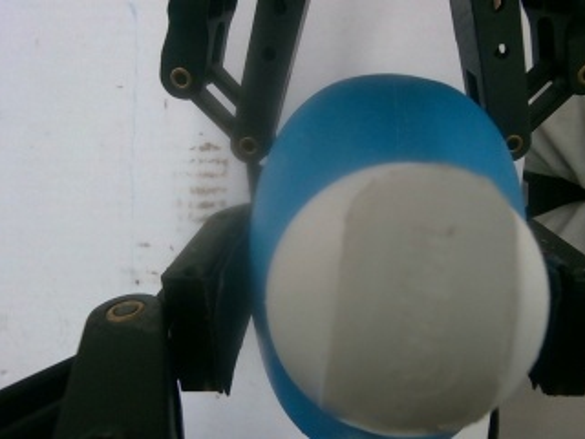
Report the depth value at pixel (35,160). A rough figure will do.
34 centimeters.
At what distance from the camera does pixel (191,286) appear? A rough figure will do.
7 centimeters.
How far would I have to move to get from pixel (44,229) to pixel (35,160) in a straight line? A rough figure will do.
6 centimeters.
Looking at this photo, is pixel (145,110) or pixel (293,30) farther from where the picture was taken?
Pixel (145,110).
What is the true 3D distance from pixel (26,198) to pixel (384,397)? A rough figure will do.
36 centimeters.
Quick one: depth of pixel (384,397)? A rough figure will do.
6 centimeters.
How far from the camera would you say pixel (26,198) is? A rough figure will do.
34 centimeters.
